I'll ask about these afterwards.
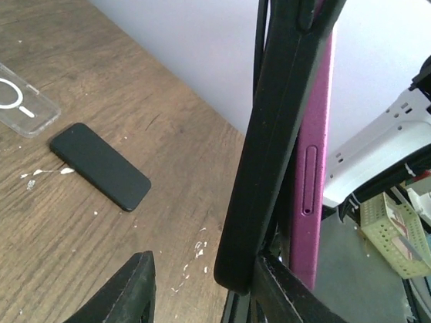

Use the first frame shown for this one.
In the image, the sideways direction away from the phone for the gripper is right.
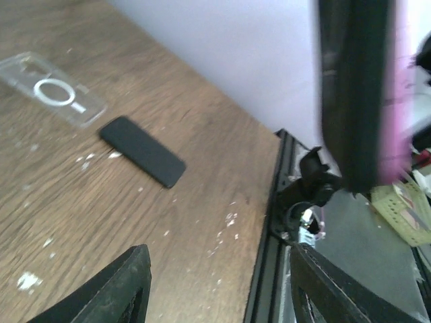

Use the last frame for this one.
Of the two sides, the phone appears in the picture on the left.
